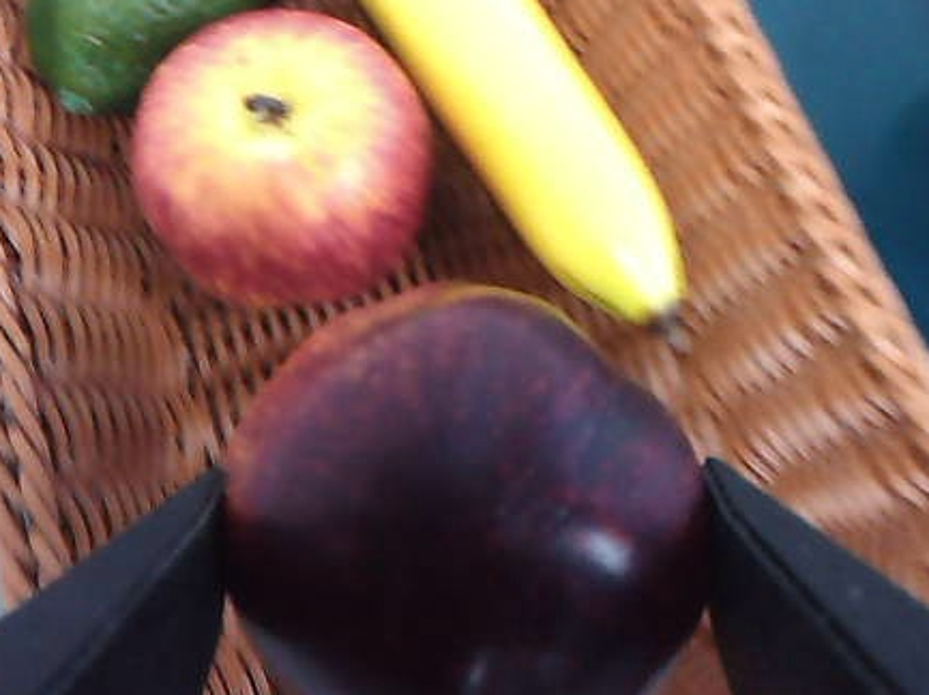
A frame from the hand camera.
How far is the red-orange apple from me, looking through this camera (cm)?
21.1 centimetres
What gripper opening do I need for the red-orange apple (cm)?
6.9 centimetres
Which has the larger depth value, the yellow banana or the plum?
the yellow banana
